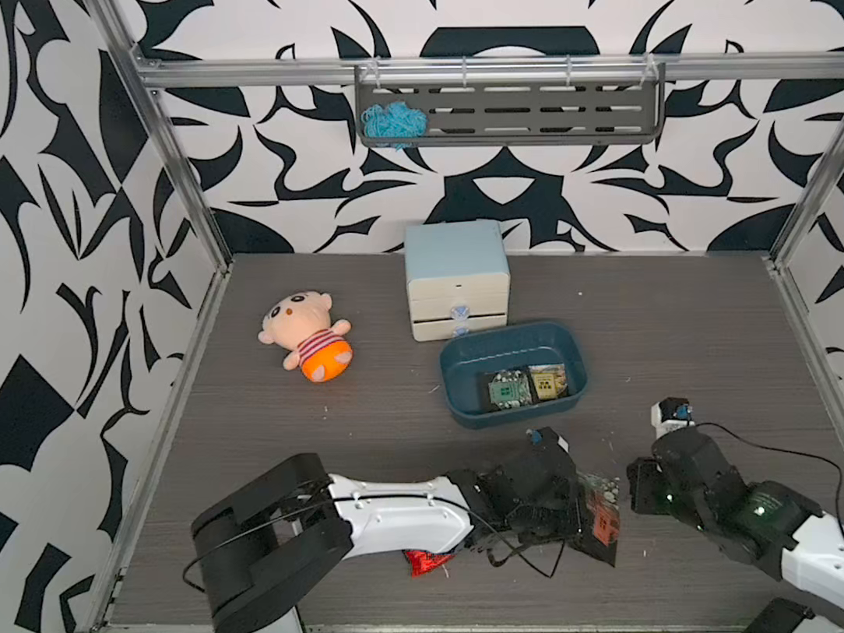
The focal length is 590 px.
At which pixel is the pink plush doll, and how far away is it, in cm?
(303, 324), 102.0 cm
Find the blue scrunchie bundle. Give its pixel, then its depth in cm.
(399, 118), 92.5 cm
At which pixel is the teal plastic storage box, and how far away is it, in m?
(525, 368), 1.042 m
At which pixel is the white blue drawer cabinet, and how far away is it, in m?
(458, 272), 0.986 m
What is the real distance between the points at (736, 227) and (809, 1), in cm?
44.5
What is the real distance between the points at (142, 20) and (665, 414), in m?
0.95
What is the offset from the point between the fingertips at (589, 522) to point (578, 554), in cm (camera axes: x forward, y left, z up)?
1.9, 1.2, -5.3
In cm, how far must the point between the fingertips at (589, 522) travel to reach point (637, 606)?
12.7
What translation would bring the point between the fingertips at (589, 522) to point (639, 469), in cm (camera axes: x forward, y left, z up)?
-9.2, -4.4, 9.9
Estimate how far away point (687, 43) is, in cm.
92.8
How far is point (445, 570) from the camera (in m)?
0.84
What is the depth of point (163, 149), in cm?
102.9
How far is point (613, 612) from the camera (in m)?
0.80
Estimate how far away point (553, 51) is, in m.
0.94
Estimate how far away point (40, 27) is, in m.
0.75
